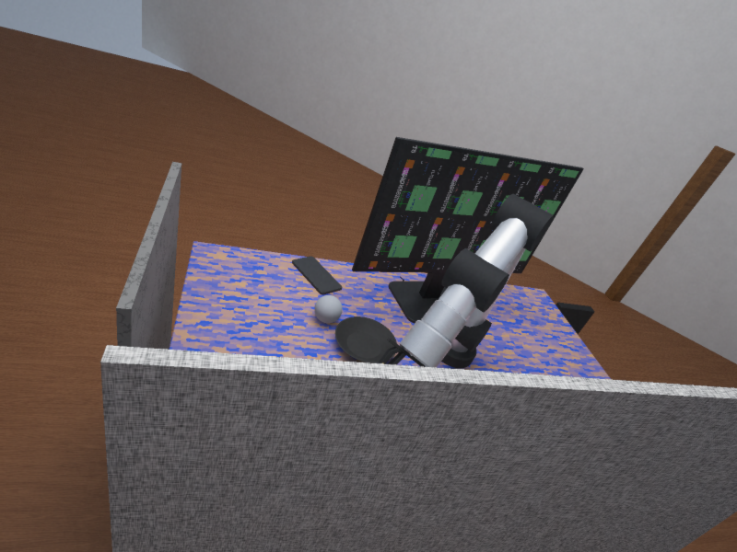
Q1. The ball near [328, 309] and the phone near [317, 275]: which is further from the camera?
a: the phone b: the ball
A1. a

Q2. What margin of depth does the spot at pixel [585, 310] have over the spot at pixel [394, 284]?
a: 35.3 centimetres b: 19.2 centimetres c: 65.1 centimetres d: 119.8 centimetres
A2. d

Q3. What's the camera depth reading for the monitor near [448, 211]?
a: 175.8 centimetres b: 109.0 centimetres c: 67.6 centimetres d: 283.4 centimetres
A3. b

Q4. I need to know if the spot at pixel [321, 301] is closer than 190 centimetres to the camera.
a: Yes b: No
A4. a

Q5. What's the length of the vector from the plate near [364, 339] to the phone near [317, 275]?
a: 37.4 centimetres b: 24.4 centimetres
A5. b

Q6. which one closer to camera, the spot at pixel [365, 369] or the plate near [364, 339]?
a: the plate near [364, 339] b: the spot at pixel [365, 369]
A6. b

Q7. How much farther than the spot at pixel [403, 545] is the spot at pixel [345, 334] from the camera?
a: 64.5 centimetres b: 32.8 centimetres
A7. b

